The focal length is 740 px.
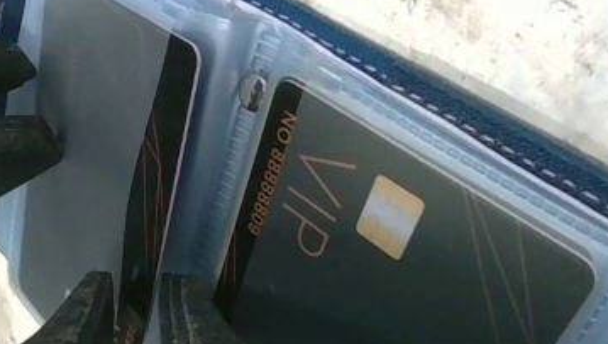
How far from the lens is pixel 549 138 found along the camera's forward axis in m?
0.106

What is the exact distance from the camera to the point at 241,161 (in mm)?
129

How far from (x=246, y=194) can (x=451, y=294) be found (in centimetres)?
3.9

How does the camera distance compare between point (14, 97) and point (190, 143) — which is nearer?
point (190, 143)

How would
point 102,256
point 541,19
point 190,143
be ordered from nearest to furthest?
1. point 541,19
2. point 190,143
3. point 102,256

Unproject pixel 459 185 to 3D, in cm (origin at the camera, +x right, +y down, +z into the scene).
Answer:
(2.1, 0.2, 10.7)

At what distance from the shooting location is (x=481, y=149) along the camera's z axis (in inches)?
4.16

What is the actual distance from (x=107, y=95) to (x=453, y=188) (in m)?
0.071

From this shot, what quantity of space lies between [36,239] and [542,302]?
0.118 meters

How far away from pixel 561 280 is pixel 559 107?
0.076 ft

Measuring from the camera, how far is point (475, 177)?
0.105 meters

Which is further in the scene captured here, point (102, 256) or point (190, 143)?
point (102, 256)

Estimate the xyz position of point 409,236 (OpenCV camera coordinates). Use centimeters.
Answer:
(1.5, 1.0, 11.2)

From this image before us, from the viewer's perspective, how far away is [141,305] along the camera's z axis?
0.146 meters

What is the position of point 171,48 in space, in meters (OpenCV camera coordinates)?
(-0.023, -0.022, 0.128)

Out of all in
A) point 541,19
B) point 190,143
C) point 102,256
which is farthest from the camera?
point 102,256

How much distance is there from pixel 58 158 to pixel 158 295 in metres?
0.039

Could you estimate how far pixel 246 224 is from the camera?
0.131 metres

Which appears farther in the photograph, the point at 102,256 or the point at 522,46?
the point at 102,256

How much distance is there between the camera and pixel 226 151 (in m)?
0.130

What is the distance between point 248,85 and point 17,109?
0.070 meters

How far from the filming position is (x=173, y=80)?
0.129 meters

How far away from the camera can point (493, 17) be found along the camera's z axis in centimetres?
10.7
